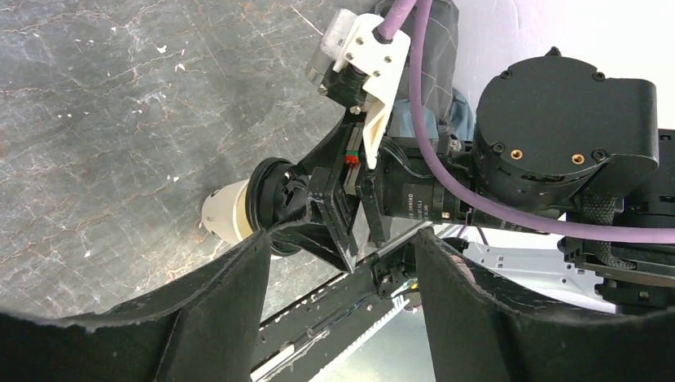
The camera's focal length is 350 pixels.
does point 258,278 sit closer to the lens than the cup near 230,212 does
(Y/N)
Y
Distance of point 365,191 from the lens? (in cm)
The camera is 21.2 centimetres from point 365,191.
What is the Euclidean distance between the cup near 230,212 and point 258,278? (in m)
Straight line: 0.219 metres.
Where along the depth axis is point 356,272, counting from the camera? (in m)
Looks like 0.590 metres.
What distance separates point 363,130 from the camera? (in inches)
I'd say 7.6 inches.
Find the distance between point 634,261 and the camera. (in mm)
I'd estimate 183 millimetres.
